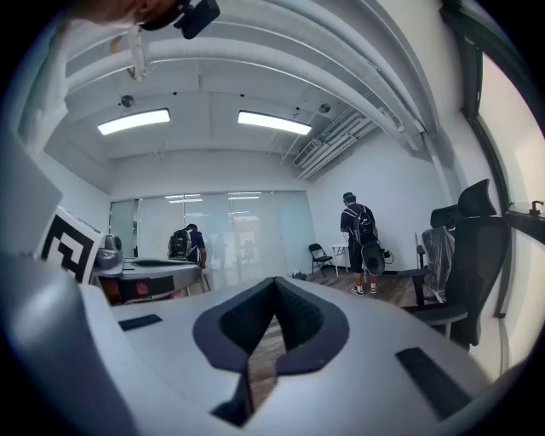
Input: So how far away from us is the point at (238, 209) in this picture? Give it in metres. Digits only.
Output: 3.069
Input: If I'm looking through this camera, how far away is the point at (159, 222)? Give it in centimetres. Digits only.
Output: 233.0
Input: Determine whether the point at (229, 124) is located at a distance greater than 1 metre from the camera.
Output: Yes
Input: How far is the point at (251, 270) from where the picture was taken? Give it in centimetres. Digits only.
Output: 283.2
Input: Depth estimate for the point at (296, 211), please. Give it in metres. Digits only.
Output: 3.652
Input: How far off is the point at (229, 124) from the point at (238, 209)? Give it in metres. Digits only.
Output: 1.917
